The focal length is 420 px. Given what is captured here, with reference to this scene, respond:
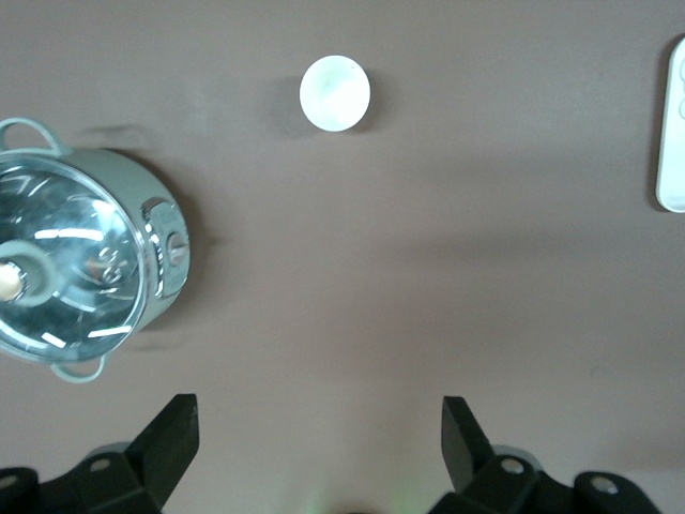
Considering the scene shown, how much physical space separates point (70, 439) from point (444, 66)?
0.809 metres

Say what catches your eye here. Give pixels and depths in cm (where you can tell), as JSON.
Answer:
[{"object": "lidded pot", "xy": [80, 268], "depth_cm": 52.4}, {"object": "tray", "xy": [672, 129]}]

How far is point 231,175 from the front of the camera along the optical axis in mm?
560

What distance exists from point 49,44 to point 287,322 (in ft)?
1.557

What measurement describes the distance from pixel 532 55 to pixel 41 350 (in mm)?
704

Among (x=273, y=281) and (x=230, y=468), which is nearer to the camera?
(x=273, y=281)

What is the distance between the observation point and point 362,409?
0.653m

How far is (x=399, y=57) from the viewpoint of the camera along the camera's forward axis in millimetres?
516

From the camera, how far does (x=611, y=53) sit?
509 millimetres

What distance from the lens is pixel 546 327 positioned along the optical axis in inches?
23.96

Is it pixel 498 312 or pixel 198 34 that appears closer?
pixel 198 34

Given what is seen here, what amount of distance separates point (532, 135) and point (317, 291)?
0.358m

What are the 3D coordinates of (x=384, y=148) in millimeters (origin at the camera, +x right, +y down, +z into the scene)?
(51, -149, 546)

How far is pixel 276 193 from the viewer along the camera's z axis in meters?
0.565

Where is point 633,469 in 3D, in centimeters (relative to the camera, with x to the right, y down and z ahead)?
(46.9, 34.0, 67.2)

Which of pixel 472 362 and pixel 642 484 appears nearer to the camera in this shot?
pixel 472 362

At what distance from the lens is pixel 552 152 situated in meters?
0.542

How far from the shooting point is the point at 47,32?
1.696 ft
